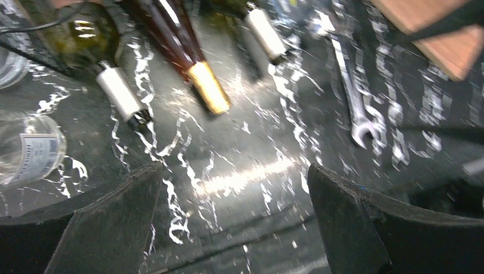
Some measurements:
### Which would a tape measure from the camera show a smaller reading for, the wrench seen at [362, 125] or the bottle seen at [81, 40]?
The bottle

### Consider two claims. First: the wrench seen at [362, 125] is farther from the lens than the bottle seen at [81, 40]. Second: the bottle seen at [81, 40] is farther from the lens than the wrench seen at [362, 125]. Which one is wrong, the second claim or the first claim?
The second claim

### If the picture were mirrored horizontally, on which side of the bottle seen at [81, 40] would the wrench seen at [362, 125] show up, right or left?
Left

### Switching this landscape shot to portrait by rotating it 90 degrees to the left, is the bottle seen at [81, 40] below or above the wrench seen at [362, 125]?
Below

